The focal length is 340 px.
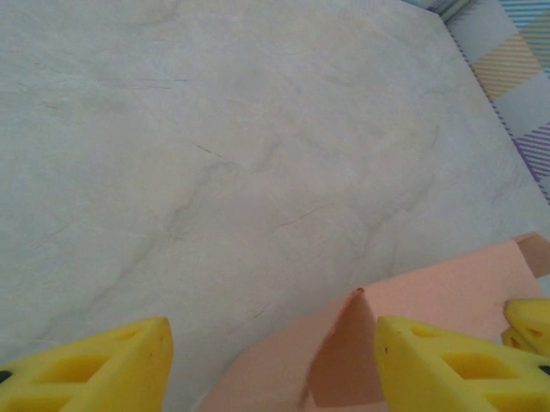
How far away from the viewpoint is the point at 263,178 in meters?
0.252

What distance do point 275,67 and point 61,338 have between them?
268mm

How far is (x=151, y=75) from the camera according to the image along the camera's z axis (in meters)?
0.235

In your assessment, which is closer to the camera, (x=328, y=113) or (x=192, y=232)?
(x=192, y=232)

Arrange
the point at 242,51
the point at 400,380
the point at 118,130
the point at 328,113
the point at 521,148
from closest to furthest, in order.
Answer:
1. the point at 400,380
2. the point at 118,130
3. the point at 242,51
4. the point at 328,113
5. the point at 521,148

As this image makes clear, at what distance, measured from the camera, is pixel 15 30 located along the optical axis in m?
0.196

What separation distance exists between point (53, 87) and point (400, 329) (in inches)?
8.60

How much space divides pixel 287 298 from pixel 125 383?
16.2 centimetres

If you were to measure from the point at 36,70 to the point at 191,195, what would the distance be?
0.371ft

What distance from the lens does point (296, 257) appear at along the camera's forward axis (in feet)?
0.783

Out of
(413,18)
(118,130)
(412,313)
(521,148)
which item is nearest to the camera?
(412,313)

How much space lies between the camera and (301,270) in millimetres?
237

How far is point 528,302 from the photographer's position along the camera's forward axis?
0.167m

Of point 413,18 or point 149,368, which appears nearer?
point 149,368

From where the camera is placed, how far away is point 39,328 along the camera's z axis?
5.86 inches

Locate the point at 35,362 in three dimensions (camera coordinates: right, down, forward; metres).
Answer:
(-0.046, 0.031, 0.066)

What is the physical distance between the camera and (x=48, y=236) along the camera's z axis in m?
0.164

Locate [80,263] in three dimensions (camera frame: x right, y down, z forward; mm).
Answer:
(-95, 28, 167)

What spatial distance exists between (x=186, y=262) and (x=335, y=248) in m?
0.120

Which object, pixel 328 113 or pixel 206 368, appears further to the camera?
pixel 328 113

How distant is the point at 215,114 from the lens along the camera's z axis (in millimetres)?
251

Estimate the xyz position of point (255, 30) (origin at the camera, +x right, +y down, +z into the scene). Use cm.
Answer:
(-1.4, -16.8, 31.8)

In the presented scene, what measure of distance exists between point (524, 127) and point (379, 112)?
0.425 m
